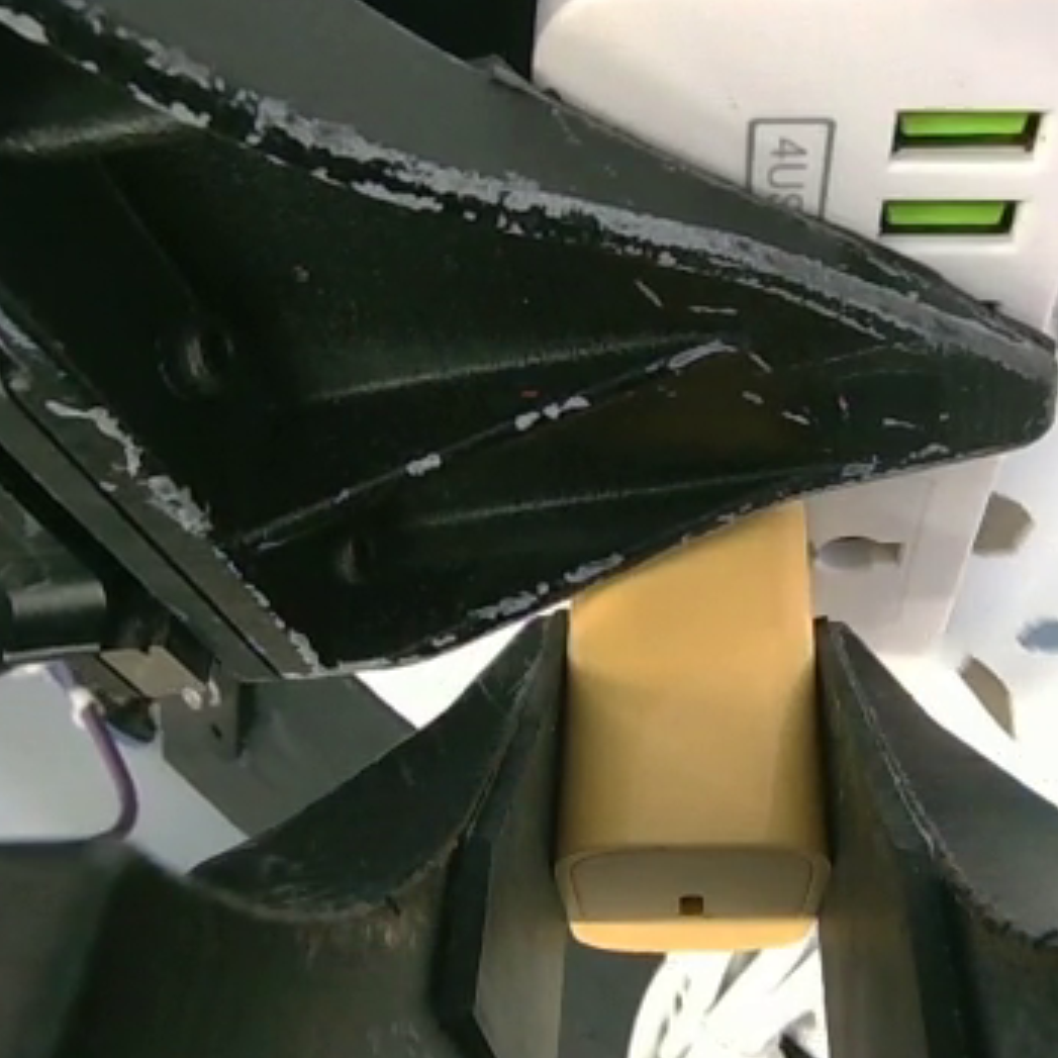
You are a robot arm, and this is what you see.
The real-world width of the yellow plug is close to 25 millimeters.
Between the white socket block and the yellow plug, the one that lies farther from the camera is the yellow plug.
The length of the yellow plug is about 43 millimeters.
